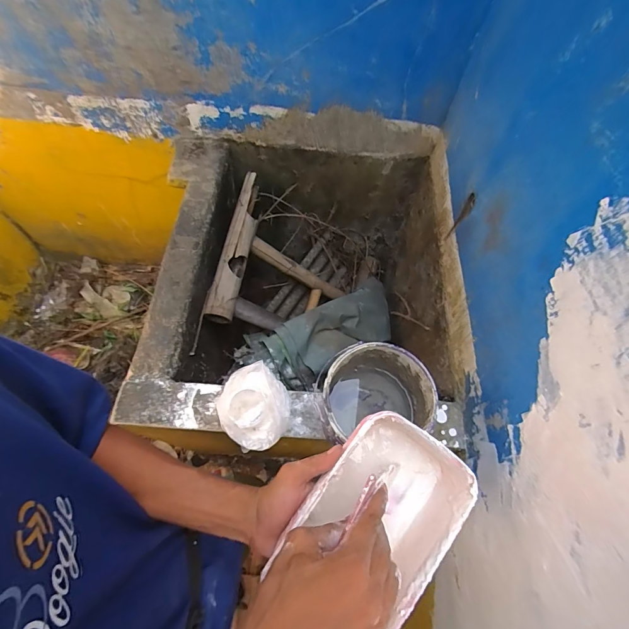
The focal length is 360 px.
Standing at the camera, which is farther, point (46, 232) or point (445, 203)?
point (46, 232)

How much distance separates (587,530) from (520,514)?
0.131 m

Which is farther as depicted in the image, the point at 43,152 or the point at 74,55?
the point at 43,152

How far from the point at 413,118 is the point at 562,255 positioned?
71.3 cm

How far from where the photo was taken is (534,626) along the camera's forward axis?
50.6 centimetres

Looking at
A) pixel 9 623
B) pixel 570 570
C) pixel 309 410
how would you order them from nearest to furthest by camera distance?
1. pixel 9 623
2. pixel 570 570
3. pixel 309 410

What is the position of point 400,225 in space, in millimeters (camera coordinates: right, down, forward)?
(343, -356, 1444)

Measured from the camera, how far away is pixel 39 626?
21.8cm

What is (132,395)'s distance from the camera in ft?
2.486

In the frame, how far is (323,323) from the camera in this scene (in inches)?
43.62

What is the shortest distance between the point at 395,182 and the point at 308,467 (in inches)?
43.42

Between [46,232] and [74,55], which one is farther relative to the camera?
[46,232]

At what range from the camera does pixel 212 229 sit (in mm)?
1026

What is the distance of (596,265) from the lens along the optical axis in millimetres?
433

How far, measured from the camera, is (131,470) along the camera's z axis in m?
0.364

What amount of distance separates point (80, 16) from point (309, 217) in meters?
0.778

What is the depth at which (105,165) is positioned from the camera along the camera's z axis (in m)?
1.261

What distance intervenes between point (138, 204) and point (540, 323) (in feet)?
4.752

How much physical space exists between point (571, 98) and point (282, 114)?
0.742 m

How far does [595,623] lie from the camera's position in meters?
0.400

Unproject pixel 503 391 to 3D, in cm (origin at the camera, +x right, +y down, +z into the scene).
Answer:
(32.5, 13.2, 62.2)

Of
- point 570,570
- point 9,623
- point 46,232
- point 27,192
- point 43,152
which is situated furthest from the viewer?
point 46,232

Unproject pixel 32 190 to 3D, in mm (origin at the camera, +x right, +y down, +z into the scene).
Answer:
(-1071, -473, 1374)
